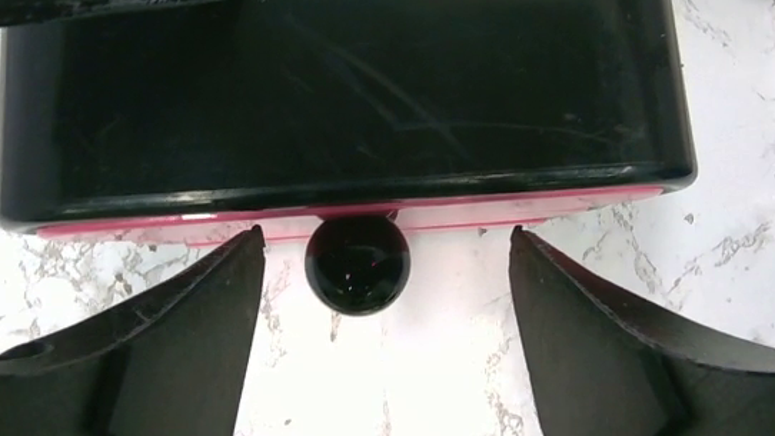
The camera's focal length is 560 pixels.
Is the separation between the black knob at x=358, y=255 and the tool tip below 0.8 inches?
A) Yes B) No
A)
